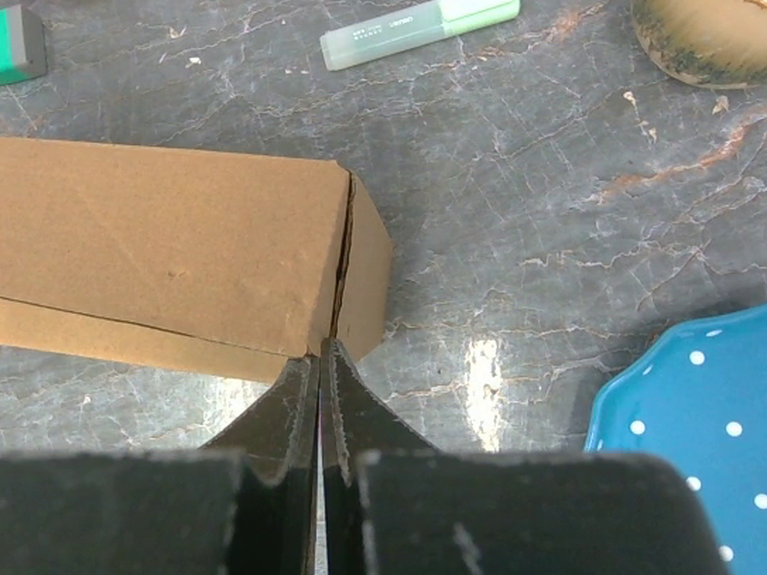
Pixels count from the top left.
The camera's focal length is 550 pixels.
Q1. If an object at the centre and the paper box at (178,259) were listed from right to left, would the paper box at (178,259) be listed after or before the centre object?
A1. After.

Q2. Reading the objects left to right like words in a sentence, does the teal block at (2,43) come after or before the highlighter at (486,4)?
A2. Before.

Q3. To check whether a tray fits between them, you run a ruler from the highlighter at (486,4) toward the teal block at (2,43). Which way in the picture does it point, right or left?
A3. Left.

